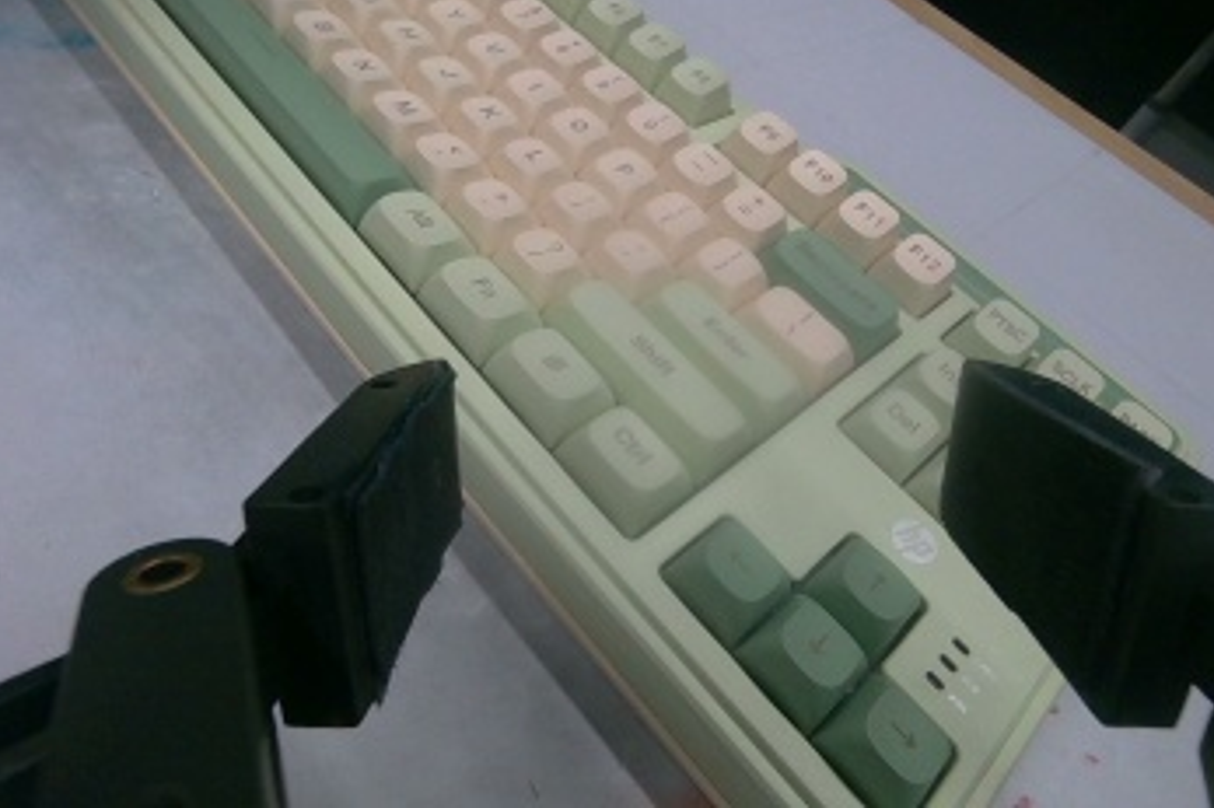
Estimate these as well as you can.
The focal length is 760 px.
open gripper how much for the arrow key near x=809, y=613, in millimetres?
17 millimetres
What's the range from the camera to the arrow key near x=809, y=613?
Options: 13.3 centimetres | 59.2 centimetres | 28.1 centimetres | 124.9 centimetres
13.3 centimetres
